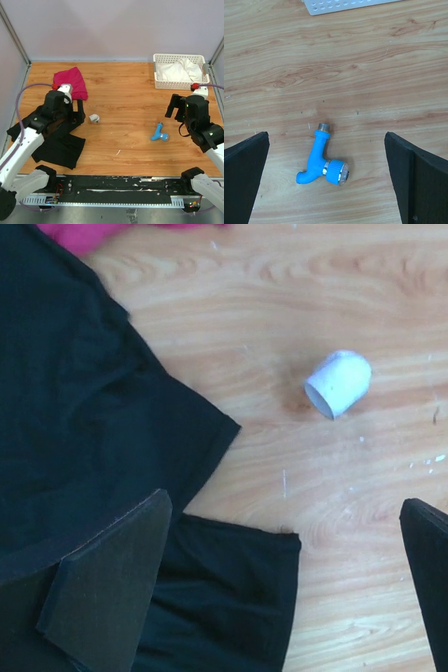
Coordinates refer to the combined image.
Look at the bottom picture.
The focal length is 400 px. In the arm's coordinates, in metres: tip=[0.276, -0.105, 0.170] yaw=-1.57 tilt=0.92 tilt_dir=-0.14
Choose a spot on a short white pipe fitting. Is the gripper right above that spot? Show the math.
Short white pipe fitting: pixel (339, 383)
Where the gripper would land: (248, 483)
Offset right in the picture ~ 0.052 m
Offset up in the picture ~ 0.067 m
Picture right, in the arm's axes = (cos(yaw), sin(yaw)) = (cos(-1.57), sin(-1.57)) = (0.001, -1.000)
Picture up, in the arm's axes = (-sin(yaw), cos(yaw)) = (1.000, 0.001)
Move = offset right * picture right + offset up * picture up = 0.052 * (0.001, -1.000) + 0.067 * (1.000, 0.001) = (0.067, -0.052) m
Target = tip + move = (0.276, -0.105) + (0.067, -0.052) = (0.343, -0.157) m
Distance to move = sqrt(0.067**2 + (-0.052)**2) = 0.085 m
Lined up (within 0.02 m)? 0.085 >= 0.02, so no
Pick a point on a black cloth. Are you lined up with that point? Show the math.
Black cloth: pixel (22, 411)
Where the gripper would land: (248, 483)
Offset right in the picture ~ -0.147 m
Offset up in the picture ~ 0.044 m
Picture right, in the arm's axes = (cos(yaw), sin(yaw)) = (cos(-1.57), sin(-1.57)) = (0.001, -1.000)
Picture up, in the arm's axes = (-sin(yaw), cos(yaw)) = (1.000, 0.001)
Move = offset right * picture right + offset up * picture up = -0.147 * (0.001, -1.000) + 0.044 * (1.000, 0.001) = (0.044, 0.147) m
Target = tip + move = (0.276, -0.105) + (0.044, 0.147) = (0.320, 0.042) m
Distance to move = sqrt(0.044**2 + 0.147**2) = 0.153 m
Lined up (within 0.02 m)? 0.153 >= 0.02, so no
